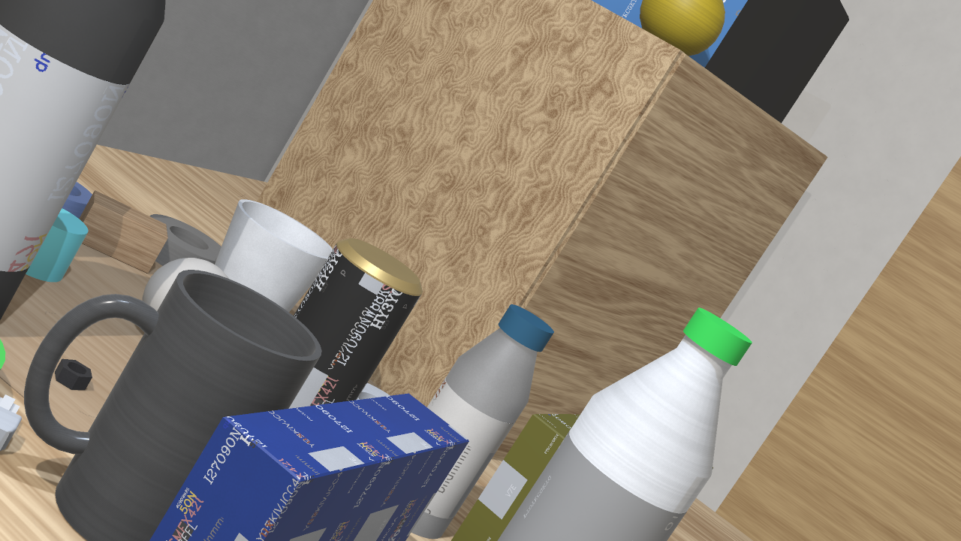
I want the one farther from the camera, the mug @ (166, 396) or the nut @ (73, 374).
The nut.
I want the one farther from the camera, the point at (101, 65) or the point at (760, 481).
The point at (760, 481).
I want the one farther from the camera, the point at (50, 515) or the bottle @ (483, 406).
The bottle @ (483, 406).
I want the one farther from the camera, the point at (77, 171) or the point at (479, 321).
The point at (479, 321).
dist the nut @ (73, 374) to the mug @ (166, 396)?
Approx. 0.150 m.
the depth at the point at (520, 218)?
Approx. 0.876 m.
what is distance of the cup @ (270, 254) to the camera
Approx. 0.834 m.
